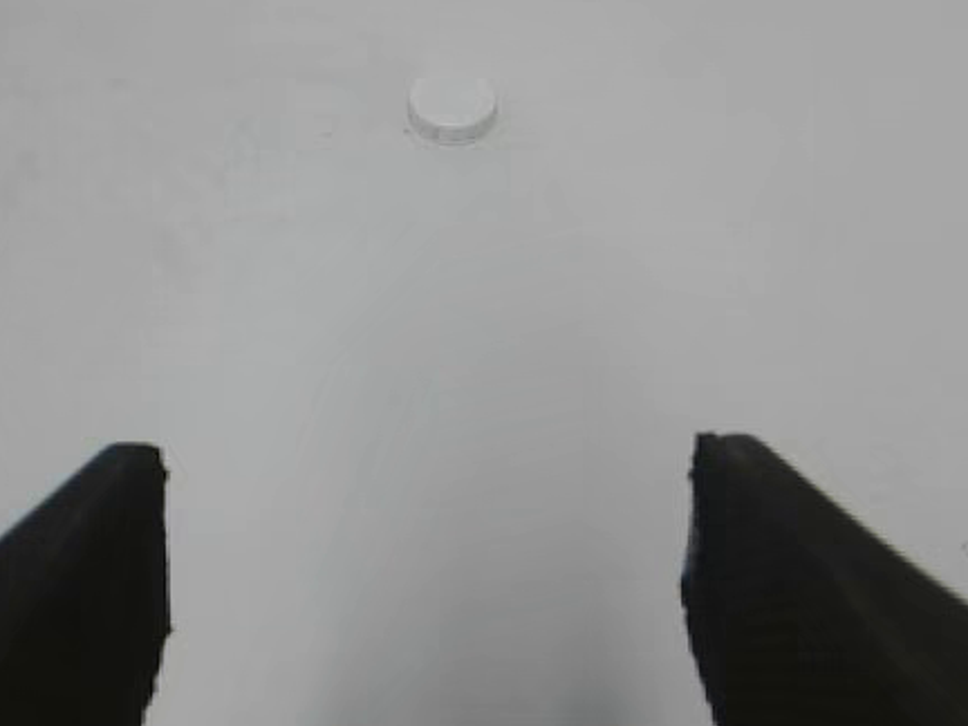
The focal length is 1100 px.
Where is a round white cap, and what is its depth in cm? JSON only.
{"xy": [451, 106], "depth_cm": 45.9}
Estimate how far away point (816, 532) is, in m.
0.095
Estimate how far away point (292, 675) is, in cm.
31.9
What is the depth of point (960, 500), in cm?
36.0
